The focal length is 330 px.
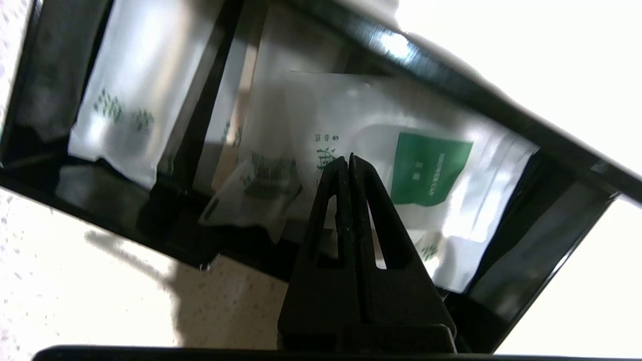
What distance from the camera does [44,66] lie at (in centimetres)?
11.1

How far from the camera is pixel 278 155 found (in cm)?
13.8

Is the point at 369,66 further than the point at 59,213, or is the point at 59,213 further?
the point at 59,213

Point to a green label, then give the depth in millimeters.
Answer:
[431,168], 137 millimeters

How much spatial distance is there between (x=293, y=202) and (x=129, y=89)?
7.8 cm

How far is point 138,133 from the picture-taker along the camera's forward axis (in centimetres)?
13.2

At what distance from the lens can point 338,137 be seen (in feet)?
0.436

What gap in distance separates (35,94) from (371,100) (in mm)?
120

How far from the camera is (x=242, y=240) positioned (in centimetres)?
13.9

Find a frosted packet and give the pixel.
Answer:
(256, 185)

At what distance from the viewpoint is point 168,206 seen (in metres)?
0.139

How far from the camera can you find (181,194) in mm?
154

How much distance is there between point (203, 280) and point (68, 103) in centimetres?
10.8

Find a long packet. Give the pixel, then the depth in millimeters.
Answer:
(130, 90), 127 millimeters

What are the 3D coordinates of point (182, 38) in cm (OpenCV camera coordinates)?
(-5.5, -5.9, 13.0)

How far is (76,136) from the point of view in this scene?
0.132m

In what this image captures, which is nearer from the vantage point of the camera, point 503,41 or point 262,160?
point 503,41

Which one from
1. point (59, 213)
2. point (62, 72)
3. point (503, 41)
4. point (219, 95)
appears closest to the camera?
point (503, 41)

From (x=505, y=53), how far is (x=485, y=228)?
8.3 cm

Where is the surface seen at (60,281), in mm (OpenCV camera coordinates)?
(-145, 54, 182)
